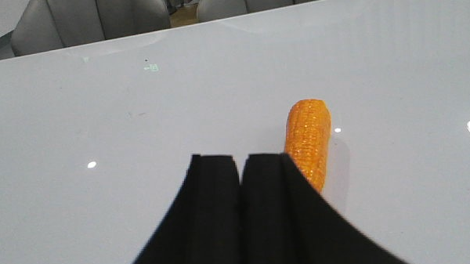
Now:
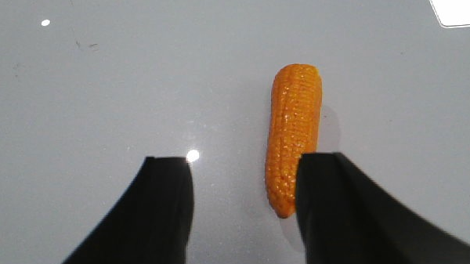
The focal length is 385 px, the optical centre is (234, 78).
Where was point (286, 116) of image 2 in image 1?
[297, 130]
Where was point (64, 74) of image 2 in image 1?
[117, 134]
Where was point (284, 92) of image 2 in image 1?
[296, 116]
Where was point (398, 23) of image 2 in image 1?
[397, 79]
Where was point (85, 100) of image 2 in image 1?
[133, 149]
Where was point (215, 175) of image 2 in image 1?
hidden
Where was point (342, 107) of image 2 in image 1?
[351, 137]
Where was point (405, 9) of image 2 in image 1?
[403, 70]
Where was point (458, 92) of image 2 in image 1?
[453, 119]
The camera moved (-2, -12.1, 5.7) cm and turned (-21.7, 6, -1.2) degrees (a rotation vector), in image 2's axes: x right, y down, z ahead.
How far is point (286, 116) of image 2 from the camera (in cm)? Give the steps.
Match in image 1: (297, 130)
Lens distortion: small
Without the rotation = (297, 130) rotated by (21.7, -6, 1.2) degrees = (257, -17)
Parallax in y = -17 - 116 = -133 px
Pixels from centre = -17 - 78 = -95 px
Depth = (focal length * move down - pixels from centre * move ahead) / parallax = (385 * (-12.1) - (-95) * 5.7) / (-133) = (-4658.5 - (-541.5)) / (-133) = -4117 / (-133) = 31.0 cm
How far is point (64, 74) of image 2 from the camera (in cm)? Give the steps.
Match in image 1: (117, 134)
Lens distortion: small
Without the rotation = (117, 134) rotated by (21.7, -6, 1.2) degrees = (69, -18)
Parallax in y = -18 - 74 = -92 px
Pixels from centre = -18 - 78 = -96 px
Depth = (focal length * move down - pixels from centre * move ahead) / parallax = (385 * (-12.1) - (-96) * 5.7) / (-92) = (-4658.5 - (-547.2)) / (-92) = -4111.3 / (-92) = 44.7 cm
